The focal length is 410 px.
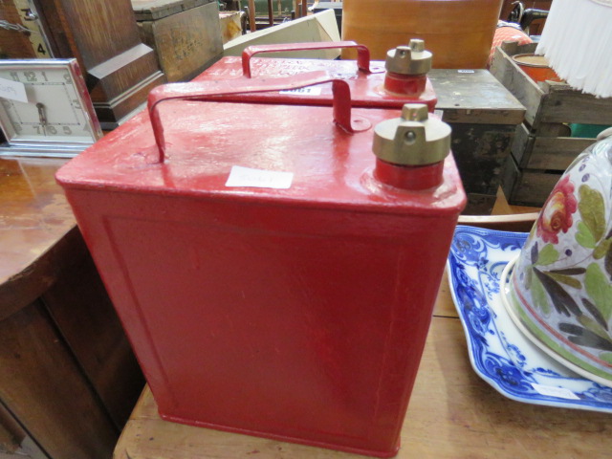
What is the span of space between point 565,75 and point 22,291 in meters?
0.79

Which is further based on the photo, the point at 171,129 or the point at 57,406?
the point at 57,406

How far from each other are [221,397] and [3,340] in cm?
29

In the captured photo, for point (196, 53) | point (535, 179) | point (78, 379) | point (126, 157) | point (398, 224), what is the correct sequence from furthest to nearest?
point (535, 179) > point (196, 53) > point (78, 379) > point (126, 157) > point (398, 224)

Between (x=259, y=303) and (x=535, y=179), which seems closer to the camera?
(x=259, y=303)

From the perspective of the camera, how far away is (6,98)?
2.26 feet

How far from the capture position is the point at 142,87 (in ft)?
2.79

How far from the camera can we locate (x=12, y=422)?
1.86 ft

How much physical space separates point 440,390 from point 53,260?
23.0 inches

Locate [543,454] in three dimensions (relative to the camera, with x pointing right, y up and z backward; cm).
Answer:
(32, -30, -55)

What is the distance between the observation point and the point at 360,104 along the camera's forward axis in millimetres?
545

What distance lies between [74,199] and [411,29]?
133 cm

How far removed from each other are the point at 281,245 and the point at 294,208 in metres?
0.05

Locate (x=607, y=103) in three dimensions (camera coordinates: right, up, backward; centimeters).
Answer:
(86, 36, -117)

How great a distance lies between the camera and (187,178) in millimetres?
378

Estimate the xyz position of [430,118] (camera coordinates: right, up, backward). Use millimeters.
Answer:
(109, 98, -361)

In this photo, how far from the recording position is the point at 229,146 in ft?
1.44

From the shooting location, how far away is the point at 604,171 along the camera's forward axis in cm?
52

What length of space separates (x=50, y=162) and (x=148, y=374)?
0.42 metres

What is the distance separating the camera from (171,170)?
39 centimetres

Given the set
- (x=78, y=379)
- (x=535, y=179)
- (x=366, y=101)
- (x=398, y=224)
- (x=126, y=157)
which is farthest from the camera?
(x=535, y=179)

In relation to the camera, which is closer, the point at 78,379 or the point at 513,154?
the point at 78,379

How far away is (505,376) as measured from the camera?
59cm
